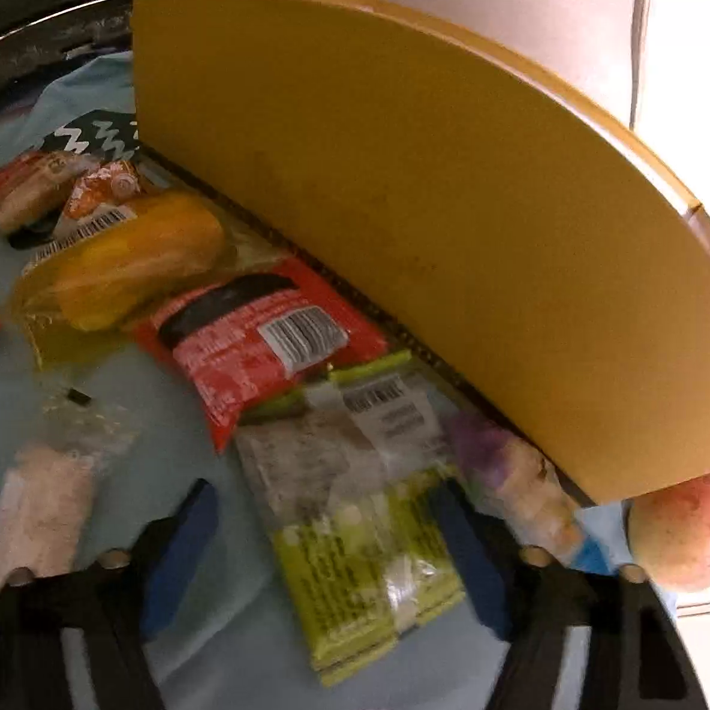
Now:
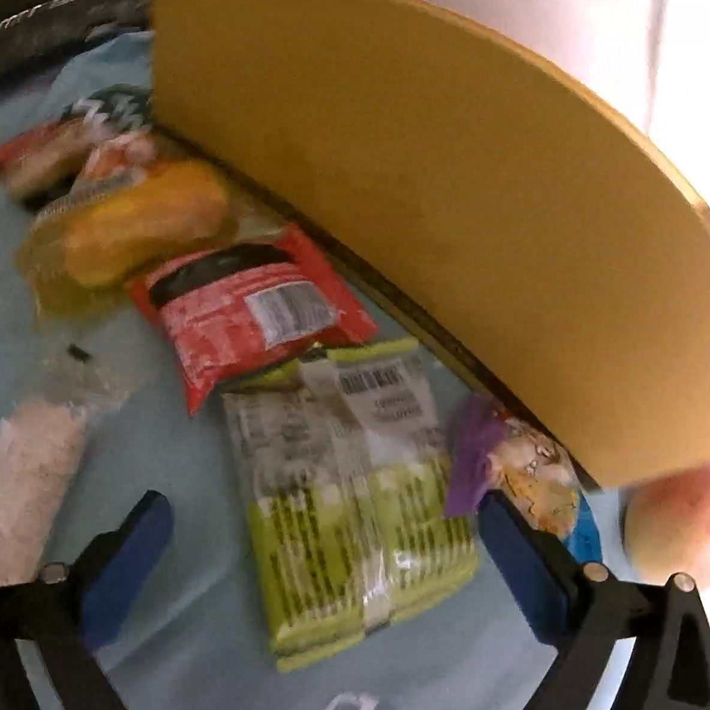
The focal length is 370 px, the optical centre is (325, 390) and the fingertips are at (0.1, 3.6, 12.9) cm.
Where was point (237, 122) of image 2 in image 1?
[221, 146]
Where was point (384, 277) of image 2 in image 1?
[368, 298]
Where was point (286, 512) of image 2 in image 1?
[312, 537]
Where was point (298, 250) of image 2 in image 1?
[298, 276]
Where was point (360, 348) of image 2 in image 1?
[357, 367]
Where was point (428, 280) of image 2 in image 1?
[411, 299]
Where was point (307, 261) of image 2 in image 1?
[309, 286]
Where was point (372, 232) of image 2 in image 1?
[359, 254]
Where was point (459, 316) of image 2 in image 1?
[441, 333]
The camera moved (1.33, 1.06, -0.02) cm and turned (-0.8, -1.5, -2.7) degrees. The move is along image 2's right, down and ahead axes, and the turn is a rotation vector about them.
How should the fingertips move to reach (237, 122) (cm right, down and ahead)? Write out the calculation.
Match in image 1: (221, 146)
Lens distortion: too large to triangulate
Depth ≈ 13.8 cm
Right of the camera ≈ -4.2 cm
Down from the camera ≈ -12.8 cm
From the fingertips = (right, down, depth) − fingertips = (-4.2, -12.8, 13.8) − (0.1, 3.6, 12.9) = (-4.3, -16.4, 0.9) cm
Would the fingertips close on that exact spot? no
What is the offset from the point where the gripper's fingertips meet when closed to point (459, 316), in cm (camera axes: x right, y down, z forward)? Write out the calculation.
Match in image 1: (441, 333)
Lens distortion: too large to triangulate
Depth ≈ 13.6 cm
Right of the camera ≈ 5.2 cm
Down from the camera ≈ -2.9 cm
From the fingertips = (right, down, depth) − fingertips = (5.2, -2.9, 13.6) − (0.1, 3.6, 12.9) = (5.1, -6.5, 0.7) cm
Would the fingertips close on that exact spot? no
